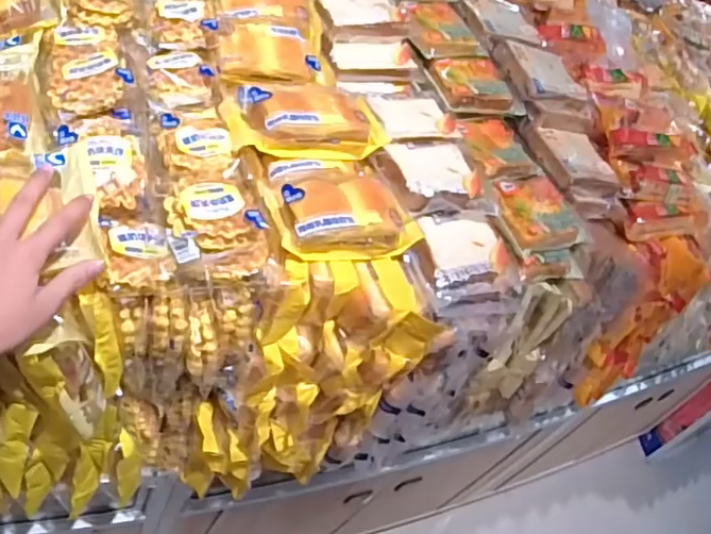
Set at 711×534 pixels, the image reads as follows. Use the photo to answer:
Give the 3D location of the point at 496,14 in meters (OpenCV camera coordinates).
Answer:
(0.238, -0.370, 0.931)

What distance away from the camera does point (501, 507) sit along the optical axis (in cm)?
178.0

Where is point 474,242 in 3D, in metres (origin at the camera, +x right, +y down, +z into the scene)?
(0.131, -0.026, 0.705)

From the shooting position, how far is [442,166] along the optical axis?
710mm

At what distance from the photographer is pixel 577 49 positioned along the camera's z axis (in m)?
1.007

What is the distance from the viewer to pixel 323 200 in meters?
0.614

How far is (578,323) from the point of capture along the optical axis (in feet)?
2.784

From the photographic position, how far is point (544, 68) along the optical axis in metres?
0.867

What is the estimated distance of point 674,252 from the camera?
886 millimetres

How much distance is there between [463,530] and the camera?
170.1 centimetres

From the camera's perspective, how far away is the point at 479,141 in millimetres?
810

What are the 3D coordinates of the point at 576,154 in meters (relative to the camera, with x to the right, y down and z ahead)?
(0.316, -0.151, 0.864)
